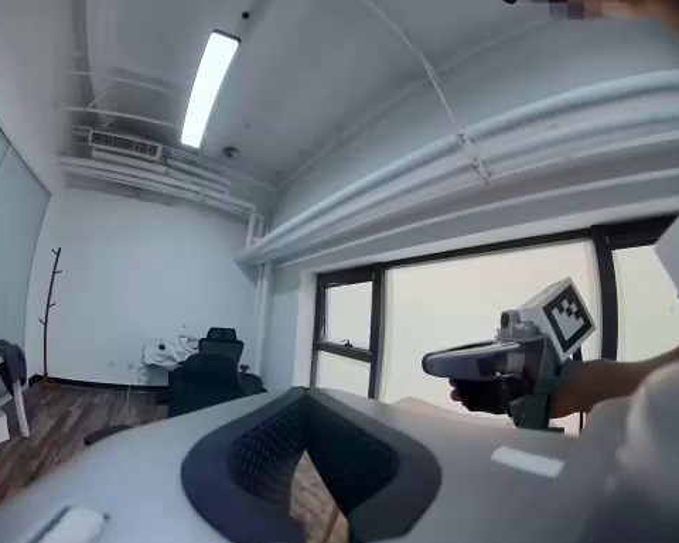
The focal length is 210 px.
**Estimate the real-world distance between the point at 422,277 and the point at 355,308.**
0.783 m

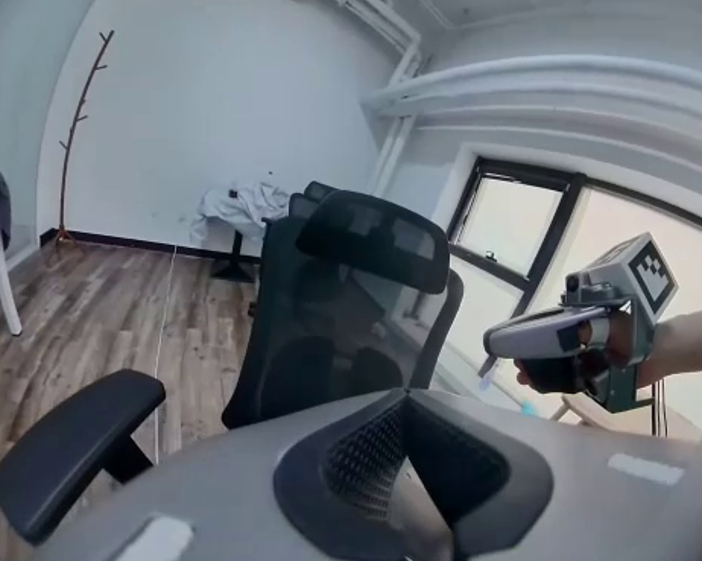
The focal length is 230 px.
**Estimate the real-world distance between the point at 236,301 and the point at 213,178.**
1.132 m

